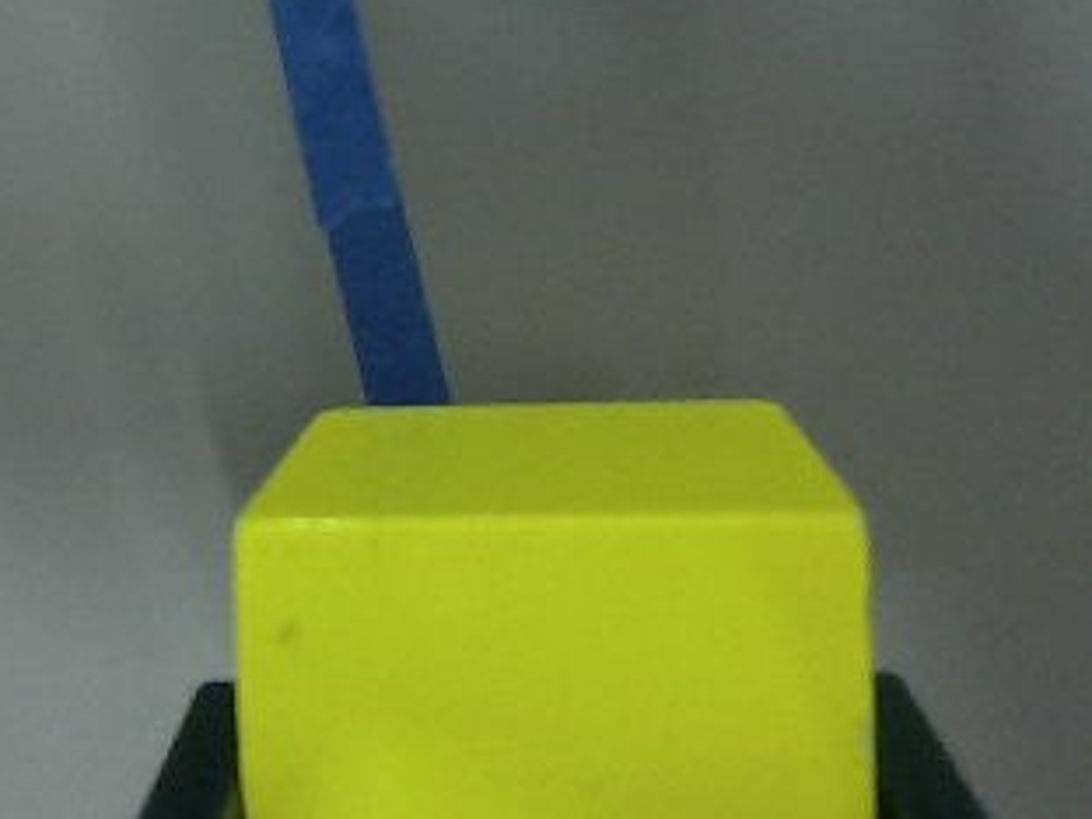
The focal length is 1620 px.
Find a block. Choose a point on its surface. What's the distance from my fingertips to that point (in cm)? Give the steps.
Where the fingertips would meet: pixel (541, 763), depth ≈ 16.0 cm
Block: pixel (558, 645), depth ≈ 12.7 cm
Forward = object depth − fingertip depth = 12.7 − 16.0 = -3.3 cm
Right of the fingertips ≈ -0.1 cm
Down from the fingertips ≈ -2.1 cm
Total distance = √(forward² + right² + down²) = √((-3.3)² + (-0.1)² + (-2.1)²) = 3.9 cm
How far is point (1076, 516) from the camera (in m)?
0.180
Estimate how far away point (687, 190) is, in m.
0.185
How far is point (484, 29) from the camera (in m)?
0.187
